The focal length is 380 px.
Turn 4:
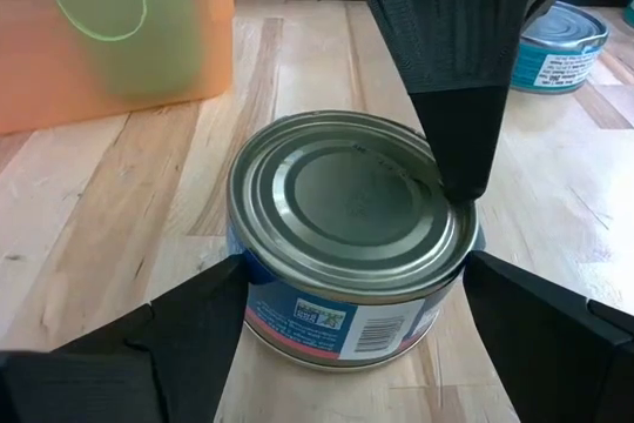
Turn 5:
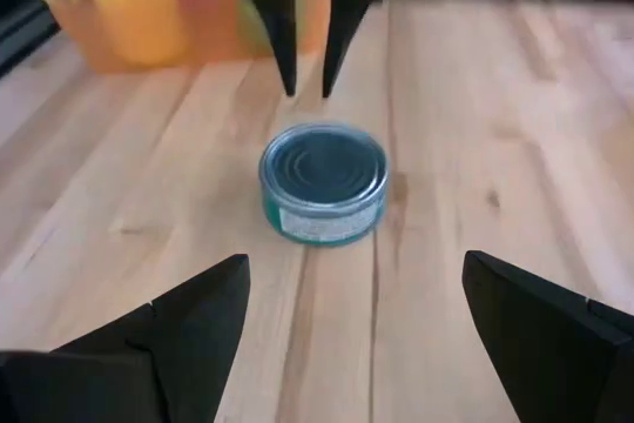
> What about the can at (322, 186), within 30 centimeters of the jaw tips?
Yes.
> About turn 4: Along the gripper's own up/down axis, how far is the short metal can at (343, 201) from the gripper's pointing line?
Up 1.7 centimeters.
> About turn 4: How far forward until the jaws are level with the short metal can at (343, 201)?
1.3 centimeters.
